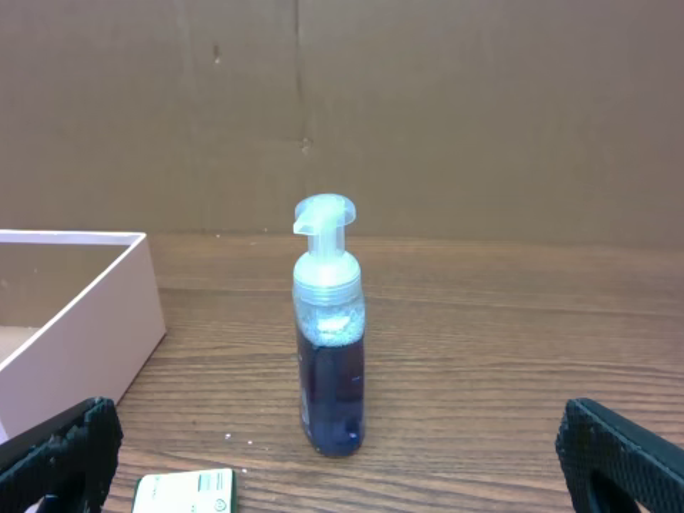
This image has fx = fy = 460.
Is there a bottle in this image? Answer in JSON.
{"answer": true}
